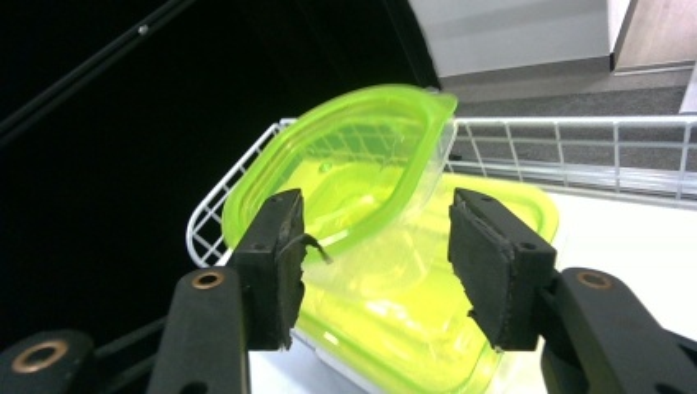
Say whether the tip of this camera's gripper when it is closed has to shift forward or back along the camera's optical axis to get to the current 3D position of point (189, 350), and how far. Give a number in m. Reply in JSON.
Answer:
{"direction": "back", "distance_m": 0.059}

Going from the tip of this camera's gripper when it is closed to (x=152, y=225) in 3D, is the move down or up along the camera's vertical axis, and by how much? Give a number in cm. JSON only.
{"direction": "down", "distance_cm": 8.3}

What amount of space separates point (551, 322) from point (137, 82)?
1.164 m

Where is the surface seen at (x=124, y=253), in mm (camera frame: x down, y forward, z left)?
(170, 1054, 664)

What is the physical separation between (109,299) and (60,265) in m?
0.167

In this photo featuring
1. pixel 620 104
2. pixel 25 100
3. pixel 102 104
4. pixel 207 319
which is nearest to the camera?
pixel 207 319

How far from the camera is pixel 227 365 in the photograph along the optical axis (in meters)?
0.052

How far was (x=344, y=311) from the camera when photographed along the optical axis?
174 mm

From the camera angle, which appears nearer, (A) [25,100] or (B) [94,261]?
(A) [25,100]

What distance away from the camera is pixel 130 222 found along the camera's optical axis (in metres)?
1.050

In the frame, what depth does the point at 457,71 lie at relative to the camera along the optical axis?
6.052ft

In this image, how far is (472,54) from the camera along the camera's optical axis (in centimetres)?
173.4

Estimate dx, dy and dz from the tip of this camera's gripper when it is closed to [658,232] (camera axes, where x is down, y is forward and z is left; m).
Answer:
(0.011, 0.060, -0.142)

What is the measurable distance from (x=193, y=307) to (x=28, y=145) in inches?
43.22

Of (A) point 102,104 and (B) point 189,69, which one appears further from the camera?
(B) point 189,69

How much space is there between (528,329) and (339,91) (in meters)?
1.375

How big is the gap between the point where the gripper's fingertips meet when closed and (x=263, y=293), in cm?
4.8

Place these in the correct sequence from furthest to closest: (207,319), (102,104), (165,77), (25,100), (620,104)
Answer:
(620,104) > (165,77) > (102,104) > (25,100) > (207,319)

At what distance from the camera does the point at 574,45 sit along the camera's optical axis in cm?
146.0

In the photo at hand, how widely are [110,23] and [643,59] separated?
6.013 feet

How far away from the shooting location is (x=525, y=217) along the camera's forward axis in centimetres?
16.3

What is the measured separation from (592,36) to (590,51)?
62 mm

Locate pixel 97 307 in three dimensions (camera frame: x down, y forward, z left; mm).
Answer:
(323, 1026, 724)

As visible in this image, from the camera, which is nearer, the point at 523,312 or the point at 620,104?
the point at 523,312

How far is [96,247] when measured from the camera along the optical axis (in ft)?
3.283

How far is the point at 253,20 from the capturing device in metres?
1.186

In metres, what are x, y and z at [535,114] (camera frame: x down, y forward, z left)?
(-0.342, 1.474, -0.776)
